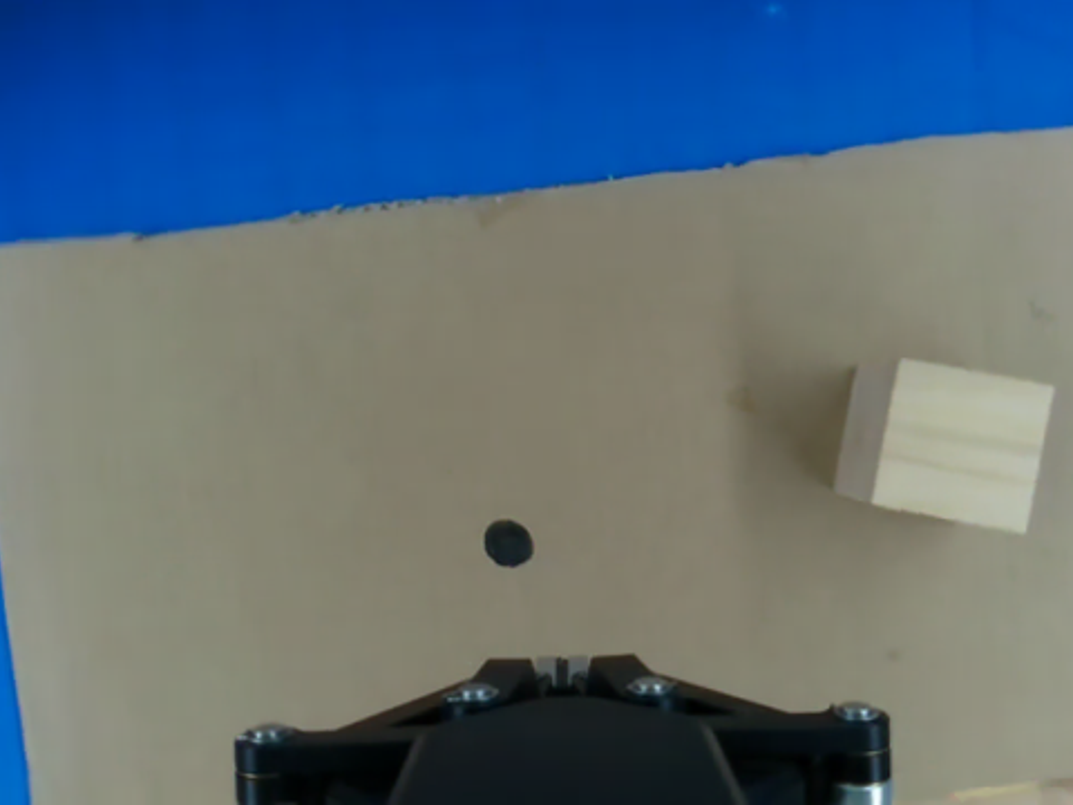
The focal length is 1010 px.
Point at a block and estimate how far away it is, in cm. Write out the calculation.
Position in the image: (946, 425)
Edges: (845, 424), (1040, 460)
Apparent size = √((1040 − 845)² + (460 − 424)²) = 198 px
Actual size ≈ 7.8 cm
Depth = focal length × actual size / apparent size = 1010 × 7.8 / 198 = 39.8 cm
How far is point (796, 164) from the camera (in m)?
0.45
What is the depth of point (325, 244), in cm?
45.5
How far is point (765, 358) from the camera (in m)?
0.45
